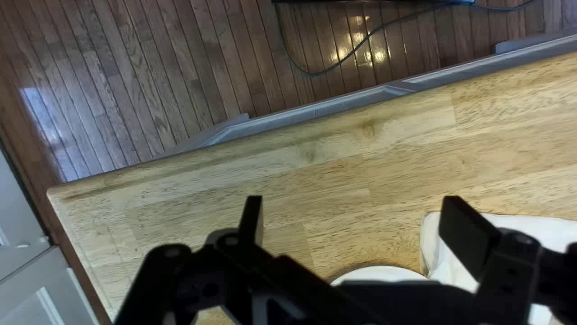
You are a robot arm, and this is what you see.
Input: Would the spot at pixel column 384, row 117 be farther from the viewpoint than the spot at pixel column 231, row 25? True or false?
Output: False
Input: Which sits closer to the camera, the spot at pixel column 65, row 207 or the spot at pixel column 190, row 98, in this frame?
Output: spot at pixel column 65, row 207
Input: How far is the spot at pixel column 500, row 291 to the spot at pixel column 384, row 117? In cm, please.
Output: 28
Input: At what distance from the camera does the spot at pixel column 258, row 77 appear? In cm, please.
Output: 135
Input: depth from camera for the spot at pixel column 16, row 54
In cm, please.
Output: 142
